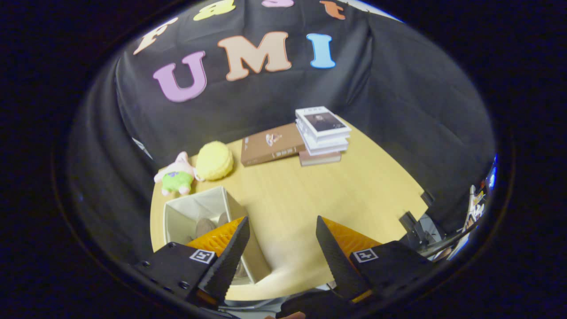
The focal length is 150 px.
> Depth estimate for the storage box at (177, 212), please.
309 millimeters or so.
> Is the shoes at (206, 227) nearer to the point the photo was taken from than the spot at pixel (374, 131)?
yep
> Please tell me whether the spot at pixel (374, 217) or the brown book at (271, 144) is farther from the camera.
the brown book at (271, 144)
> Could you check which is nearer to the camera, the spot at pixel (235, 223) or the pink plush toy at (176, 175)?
The spot at pixel (235, 223) is closer to the camera.
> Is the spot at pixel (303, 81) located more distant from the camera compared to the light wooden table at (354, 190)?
yep
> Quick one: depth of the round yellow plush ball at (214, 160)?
About 491 millimeters from the camera.
